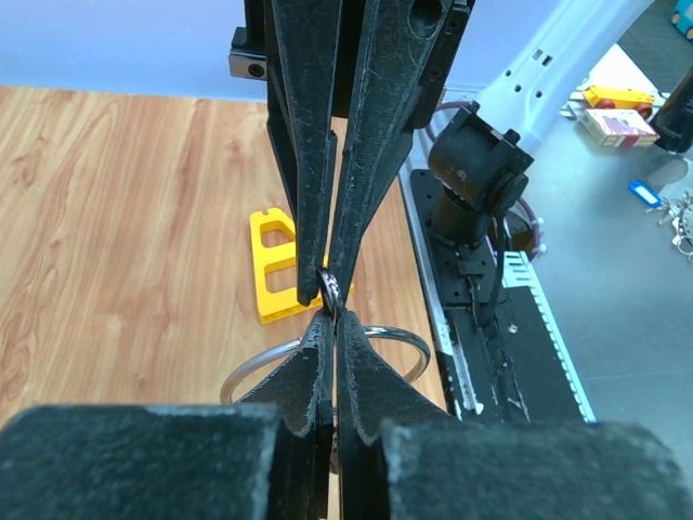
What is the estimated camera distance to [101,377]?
0.38m

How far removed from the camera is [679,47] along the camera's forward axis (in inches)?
104.54

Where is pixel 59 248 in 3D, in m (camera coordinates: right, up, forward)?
(-0.284, 0.011, 0.455)

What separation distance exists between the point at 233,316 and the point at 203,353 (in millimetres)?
45

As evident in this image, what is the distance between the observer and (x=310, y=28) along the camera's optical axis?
114 mm

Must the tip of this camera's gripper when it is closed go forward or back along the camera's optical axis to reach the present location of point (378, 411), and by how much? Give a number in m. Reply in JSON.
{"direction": "back", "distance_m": 0.073}

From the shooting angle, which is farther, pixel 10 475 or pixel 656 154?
pixel 656 154

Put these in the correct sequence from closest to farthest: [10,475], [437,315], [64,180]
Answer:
[10,475]
[437,315]
[64,180]

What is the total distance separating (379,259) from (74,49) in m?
0.52

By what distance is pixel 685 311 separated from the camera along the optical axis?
51.6 cm

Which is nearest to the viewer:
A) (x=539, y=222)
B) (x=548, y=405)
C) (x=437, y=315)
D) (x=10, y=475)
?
(x=10, y=475)

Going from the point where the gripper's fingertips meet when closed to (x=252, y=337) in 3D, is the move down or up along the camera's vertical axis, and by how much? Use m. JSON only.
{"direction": "down", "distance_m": 0.052}

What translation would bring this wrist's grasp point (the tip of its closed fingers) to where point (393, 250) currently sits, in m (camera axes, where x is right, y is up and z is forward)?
(0.055, 0.029, 0.366)

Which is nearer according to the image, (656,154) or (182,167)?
(182,167)

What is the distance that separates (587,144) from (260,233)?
20.06 inches

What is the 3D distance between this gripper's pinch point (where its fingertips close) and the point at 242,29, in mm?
109

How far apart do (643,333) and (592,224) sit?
0.15 meters

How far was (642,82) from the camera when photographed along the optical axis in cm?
82.8

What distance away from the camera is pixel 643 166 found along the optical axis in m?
0.68

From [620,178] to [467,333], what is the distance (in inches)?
14.74

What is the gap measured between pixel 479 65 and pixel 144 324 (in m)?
0.61

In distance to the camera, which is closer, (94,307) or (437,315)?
(94,307)

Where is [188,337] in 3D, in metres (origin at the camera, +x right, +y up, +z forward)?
(-0.142, -0.070, 0.417)

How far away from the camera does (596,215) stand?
59.8 cm

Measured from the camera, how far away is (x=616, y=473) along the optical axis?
0.03 meters

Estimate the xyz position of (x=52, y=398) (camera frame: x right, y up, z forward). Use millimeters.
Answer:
(-236, -111, 368)

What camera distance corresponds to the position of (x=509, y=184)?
41.4 centimetres
